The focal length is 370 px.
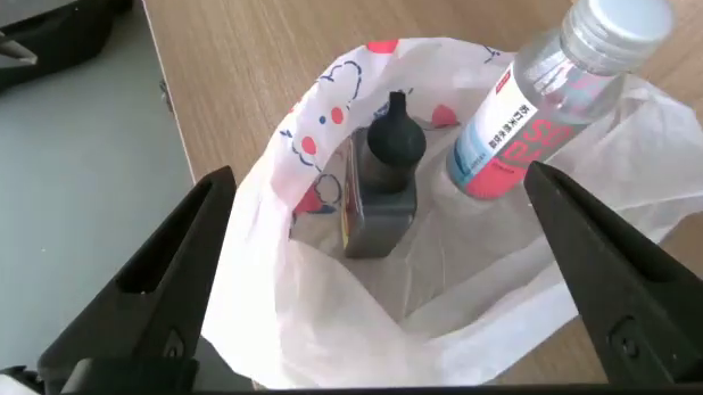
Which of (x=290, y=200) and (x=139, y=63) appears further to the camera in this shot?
(x=139, y=63)

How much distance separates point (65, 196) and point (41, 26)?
1.528 ft

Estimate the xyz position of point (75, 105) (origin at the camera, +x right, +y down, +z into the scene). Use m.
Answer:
(-0.773, -0.259, 1.030)

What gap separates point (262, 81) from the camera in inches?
13.77

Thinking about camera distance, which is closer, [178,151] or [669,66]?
[669,66]

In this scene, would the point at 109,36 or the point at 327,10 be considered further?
the point at 109,36

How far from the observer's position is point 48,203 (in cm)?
93.3

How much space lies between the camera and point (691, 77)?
1.078 ft

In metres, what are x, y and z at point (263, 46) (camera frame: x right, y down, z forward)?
(-0.087, -0.150, 0.366)

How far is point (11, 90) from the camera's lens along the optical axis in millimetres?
1034

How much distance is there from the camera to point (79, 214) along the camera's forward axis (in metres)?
0.929

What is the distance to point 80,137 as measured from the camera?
0.999 metres

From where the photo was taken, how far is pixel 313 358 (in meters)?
0.191

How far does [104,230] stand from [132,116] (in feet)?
1.074

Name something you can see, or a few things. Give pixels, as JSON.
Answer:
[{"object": "small black bottle", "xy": [379, 208]}]

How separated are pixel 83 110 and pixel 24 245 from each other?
0.384 meters

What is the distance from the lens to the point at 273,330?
0.187 meters

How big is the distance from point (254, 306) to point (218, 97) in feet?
0.720
